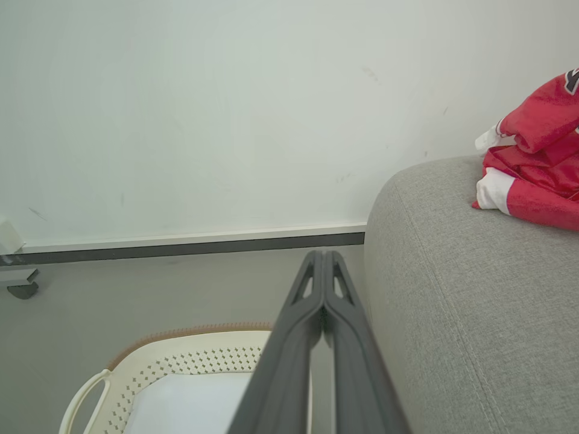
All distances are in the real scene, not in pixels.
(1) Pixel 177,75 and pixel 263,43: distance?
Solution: I'd say 0.19 m.
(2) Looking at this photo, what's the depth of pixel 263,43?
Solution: Approximately 0.59 m.
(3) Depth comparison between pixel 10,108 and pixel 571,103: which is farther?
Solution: Pixel 10,108 is further.
